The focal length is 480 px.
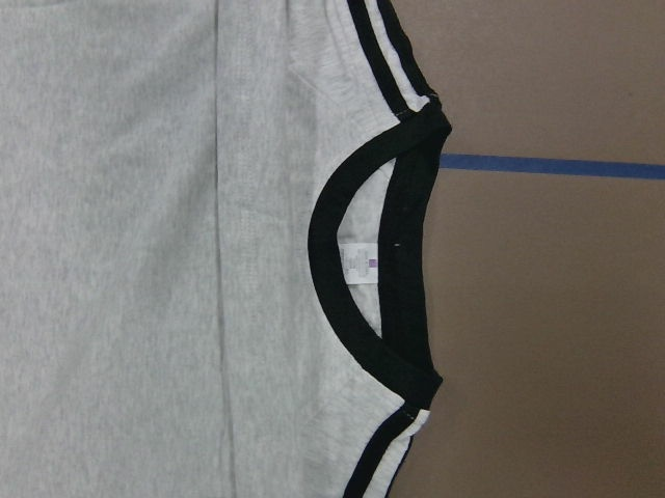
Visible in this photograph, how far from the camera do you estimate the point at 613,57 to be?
1.054ft

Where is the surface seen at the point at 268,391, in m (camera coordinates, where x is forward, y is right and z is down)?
(0.294, -0.040, 0.088)

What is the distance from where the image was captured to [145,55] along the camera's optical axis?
0.311m

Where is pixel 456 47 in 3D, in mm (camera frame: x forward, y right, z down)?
(319, 82, -133)

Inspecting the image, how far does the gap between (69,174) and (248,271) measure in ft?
0.424

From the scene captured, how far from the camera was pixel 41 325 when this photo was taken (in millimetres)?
293

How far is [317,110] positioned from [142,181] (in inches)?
4.70

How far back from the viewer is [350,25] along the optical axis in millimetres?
314

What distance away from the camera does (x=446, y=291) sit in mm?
304

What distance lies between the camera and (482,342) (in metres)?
0.302

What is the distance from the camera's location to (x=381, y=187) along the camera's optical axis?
0.307 m

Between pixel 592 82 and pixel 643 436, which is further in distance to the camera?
pixel 592 82

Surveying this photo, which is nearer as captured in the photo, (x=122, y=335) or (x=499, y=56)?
(x=122, y=335)

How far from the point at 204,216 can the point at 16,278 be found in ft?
0.397

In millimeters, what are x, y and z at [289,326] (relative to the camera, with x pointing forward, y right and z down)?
(297, -27, 49)

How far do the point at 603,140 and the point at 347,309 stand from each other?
7.94 inches

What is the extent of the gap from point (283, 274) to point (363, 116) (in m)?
0.114

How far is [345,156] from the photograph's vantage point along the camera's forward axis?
0.306 metres

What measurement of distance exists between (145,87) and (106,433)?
21.6 centimetres

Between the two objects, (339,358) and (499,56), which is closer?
(339,358)

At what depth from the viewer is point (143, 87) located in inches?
12.12
